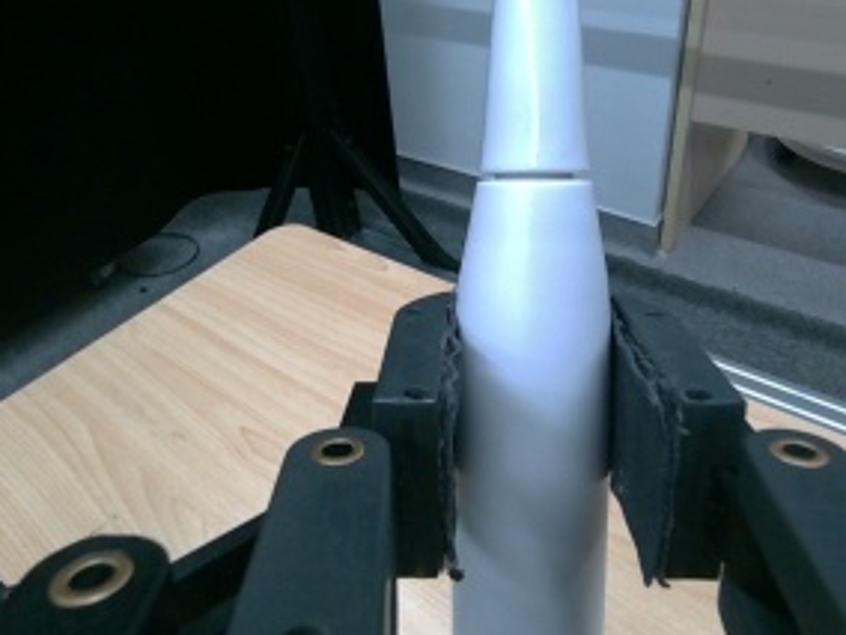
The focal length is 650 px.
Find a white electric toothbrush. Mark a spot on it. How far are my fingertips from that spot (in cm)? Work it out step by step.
Where the fingertips would meet: pixel (523, 356), depth ≈ 11.2 cm
White electric toothbrush: pixel (531, 397), depth ≈ 8.7 cm
Forward = object depth − fingertip depth = 8.7 − 11.2 = -2.5 cm
Right of the fingertips ≈ -0.1 cm
Down from the fingertips ≈ 0.4 cm
Distance = √(forward² + right² + down²) = √((-2.5)² + (-0.1)² + 0.4²) = 2.5 cm
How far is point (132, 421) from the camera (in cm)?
40.2
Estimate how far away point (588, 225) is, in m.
0.09
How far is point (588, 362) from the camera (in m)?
0.09
